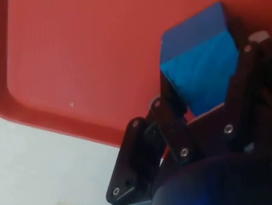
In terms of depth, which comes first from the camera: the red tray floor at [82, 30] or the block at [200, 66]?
The block.
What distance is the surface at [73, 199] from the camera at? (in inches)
15.9 in.
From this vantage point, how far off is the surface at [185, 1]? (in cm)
25.5 cm.
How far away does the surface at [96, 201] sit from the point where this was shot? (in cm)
40.2 cm.
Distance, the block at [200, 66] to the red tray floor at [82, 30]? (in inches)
4.1 in.
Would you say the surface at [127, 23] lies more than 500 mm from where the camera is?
No.
